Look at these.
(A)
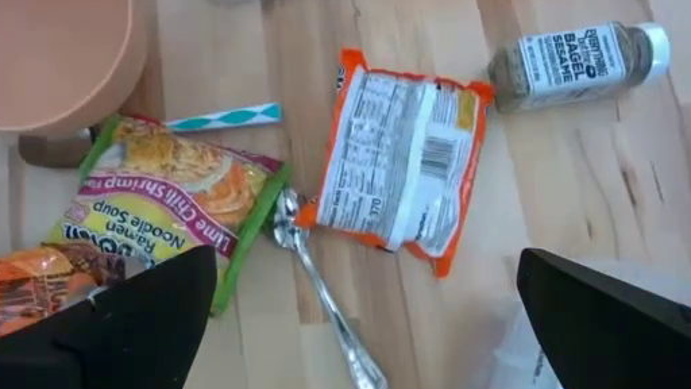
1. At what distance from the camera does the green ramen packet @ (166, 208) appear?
29.0 cm
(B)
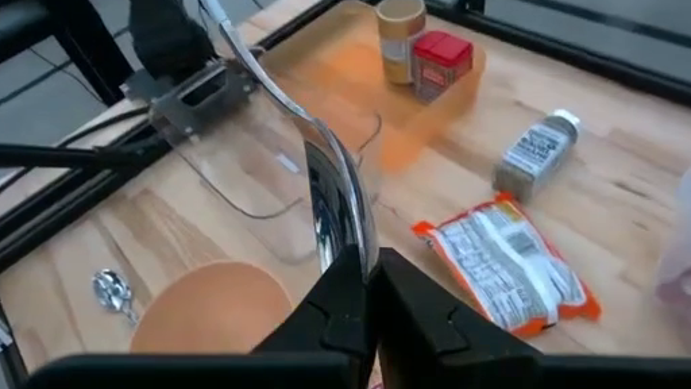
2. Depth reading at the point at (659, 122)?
51.3 cm
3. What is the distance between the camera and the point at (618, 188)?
47.0 cm
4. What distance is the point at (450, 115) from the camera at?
54.8 cm
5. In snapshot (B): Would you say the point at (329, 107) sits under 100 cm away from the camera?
yes
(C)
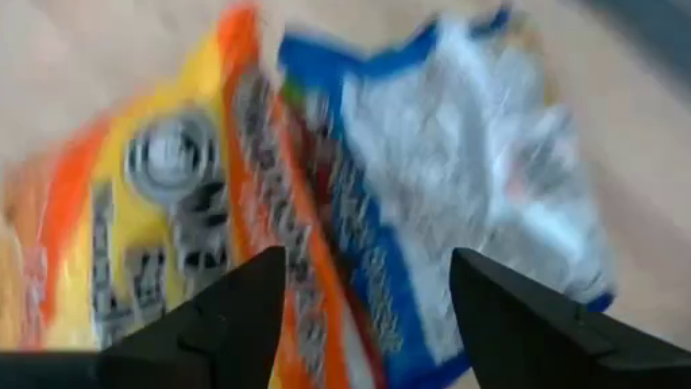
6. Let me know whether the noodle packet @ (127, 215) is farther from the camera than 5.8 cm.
yes
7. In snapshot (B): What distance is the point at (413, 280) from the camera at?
8.5 cm
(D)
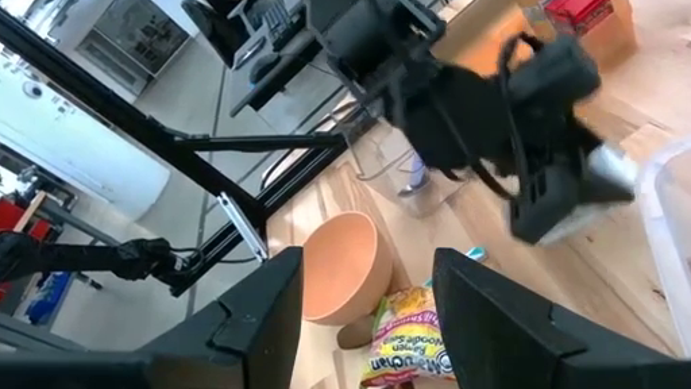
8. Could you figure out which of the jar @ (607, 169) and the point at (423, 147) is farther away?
the jar @ (607, 169)
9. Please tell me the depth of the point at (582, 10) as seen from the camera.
48.1 cm
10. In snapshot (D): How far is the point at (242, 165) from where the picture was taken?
305.0 cm
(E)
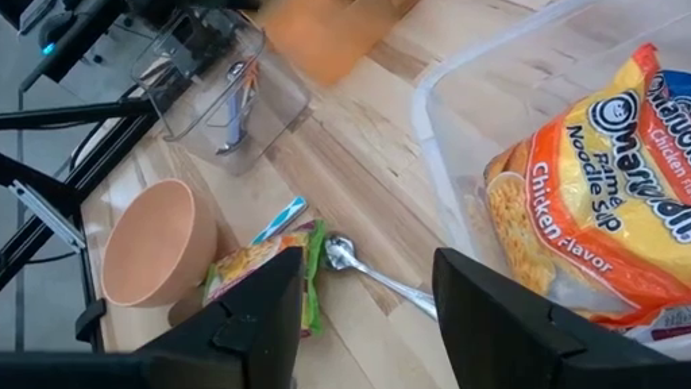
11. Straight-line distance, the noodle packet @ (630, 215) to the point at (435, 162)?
9.2 cm
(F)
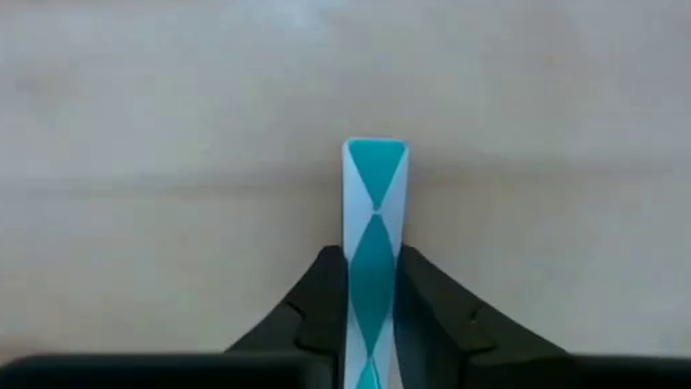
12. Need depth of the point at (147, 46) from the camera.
10.2 cm
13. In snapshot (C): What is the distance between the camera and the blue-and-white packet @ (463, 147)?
14.4 cm
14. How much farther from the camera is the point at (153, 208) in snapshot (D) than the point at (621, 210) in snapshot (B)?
371.7 cm
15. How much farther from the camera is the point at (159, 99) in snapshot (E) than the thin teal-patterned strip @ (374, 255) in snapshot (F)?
63.8 cm
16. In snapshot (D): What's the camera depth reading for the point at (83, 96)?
68.7 cm
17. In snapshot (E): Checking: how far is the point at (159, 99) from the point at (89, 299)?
34.1 cm
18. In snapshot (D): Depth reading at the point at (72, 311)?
423.1 cm
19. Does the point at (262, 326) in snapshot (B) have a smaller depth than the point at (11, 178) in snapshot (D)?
yes
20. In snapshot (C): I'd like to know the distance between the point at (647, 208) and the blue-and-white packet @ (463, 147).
17.1 cm
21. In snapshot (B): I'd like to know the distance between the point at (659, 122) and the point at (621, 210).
14.0 cm
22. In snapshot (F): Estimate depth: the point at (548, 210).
11.0 cm
